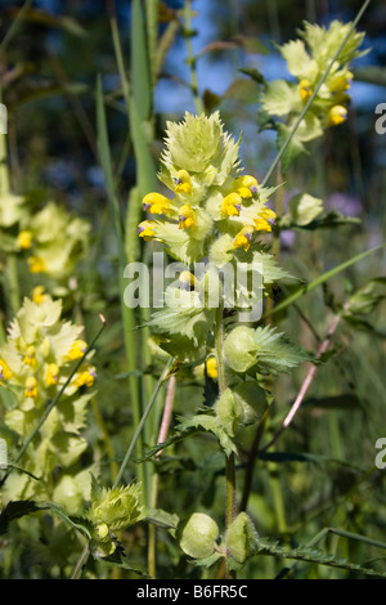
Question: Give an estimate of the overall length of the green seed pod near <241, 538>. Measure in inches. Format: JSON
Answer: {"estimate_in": 0.6}

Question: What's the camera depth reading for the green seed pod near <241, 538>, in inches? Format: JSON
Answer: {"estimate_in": 11.6}

